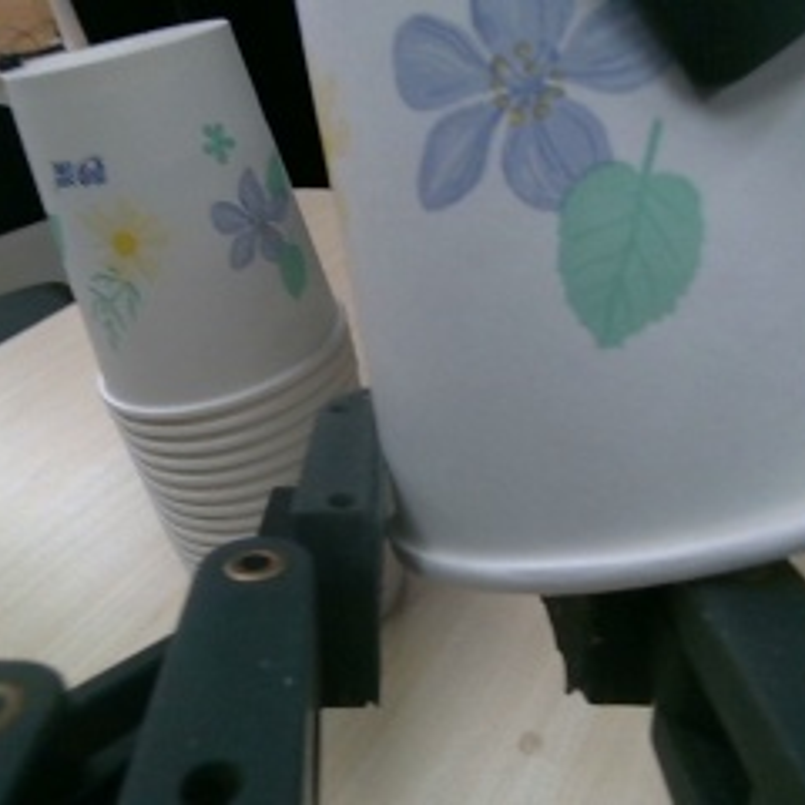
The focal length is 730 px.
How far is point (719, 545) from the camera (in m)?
0.066
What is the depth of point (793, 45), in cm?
6.3
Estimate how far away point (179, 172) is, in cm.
15.6
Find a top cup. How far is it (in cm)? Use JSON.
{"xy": [155, 162], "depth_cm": 15.4}
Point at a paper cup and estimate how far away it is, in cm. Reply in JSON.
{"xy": [709, 343], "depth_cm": 6.6}
